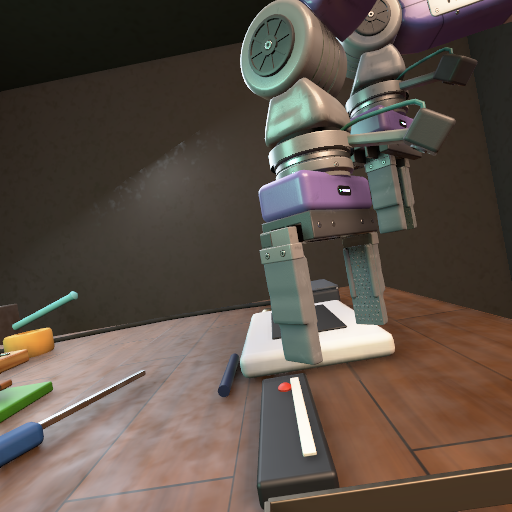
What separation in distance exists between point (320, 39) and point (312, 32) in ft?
0.037

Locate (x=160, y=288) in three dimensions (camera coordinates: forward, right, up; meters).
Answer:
(2.481, -0.755, -0.257)

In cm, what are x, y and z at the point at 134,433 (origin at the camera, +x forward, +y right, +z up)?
(34.8, -13.5, -19.7)

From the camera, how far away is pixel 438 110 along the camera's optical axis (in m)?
2.393

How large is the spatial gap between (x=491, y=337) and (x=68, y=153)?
9.572ft

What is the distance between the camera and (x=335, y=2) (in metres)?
0.223

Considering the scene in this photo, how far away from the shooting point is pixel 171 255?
247.7 centimetres

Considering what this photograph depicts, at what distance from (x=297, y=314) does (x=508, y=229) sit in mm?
2798

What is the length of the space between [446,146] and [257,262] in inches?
66.58

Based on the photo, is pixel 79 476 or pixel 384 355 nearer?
pixel 79 476

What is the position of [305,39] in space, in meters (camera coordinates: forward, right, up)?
(0.221, 0.035, 0.152)

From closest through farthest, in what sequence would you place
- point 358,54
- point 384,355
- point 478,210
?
point 358,54 < point 384,355 < point 478,210

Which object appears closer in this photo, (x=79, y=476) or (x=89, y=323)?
(x=79, y=476)

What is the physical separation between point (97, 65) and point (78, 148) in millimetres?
650

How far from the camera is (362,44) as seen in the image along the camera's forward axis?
0.344 meters

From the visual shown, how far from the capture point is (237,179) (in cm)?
245.6

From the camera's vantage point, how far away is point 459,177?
238.7cm

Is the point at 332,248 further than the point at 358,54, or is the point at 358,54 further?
the point at 332,248

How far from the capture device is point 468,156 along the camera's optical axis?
2.384 metres

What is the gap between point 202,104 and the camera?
246.7 cm

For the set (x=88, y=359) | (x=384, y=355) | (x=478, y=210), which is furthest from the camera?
(x=478, y=210)

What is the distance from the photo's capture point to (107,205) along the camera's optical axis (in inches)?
98.36

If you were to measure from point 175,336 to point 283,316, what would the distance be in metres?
0.676
